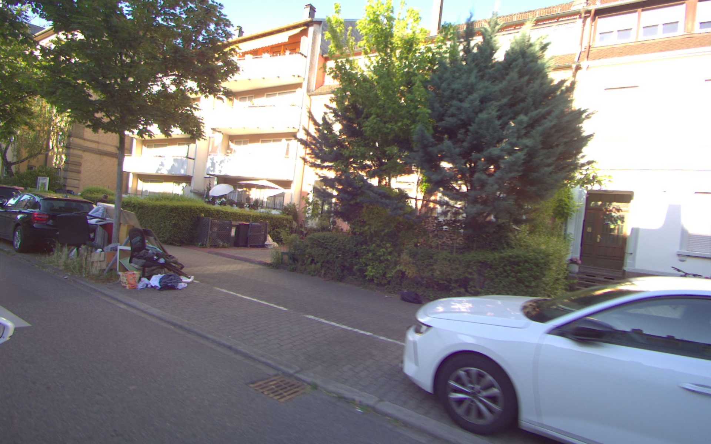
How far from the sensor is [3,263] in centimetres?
756

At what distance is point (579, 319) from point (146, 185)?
106 feet

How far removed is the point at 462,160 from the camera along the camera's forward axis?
7.39m

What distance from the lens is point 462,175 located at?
7.38m

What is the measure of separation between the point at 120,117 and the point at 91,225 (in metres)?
2.28

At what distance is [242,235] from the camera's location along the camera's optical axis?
15.8 meters

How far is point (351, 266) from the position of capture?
9815mm

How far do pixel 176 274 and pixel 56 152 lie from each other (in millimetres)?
33852

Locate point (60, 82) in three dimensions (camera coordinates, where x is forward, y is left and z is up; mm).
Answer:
(7221, 5863, 2845)

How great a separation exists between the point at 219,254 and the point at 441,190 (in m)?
8.46

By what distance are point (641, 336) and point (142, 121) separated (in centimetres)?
882

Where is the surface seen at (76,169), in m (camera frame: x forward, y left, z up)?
(30.40, 23.39, 5.00)

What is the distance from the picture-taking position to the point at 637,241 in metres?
12.4

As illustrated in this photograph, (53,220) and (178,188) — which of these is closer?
(53,220)

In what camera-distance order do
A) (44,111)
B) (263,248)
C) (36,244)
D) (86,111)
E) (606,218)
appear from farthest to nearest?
(44,111)
(263,248)
(606,218)
(36,244)
(86,111)

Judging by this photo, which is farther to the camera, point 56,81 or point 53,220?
point 53,220

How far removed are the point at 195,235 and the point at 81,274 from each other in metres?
7.47

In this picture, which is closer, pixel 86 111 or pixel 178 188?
pixel 86 111

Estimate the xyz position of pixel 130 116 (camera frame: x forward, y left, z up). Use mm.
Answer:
(7337, 4543, 2237)

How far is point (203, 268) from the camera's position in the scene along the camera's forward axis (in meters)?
9.73

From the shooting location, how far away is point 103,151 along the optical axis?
1265 inches

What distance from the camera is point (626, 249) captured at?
13240 mm

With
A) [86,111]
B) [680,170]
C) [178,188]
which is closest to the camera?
[86,111]
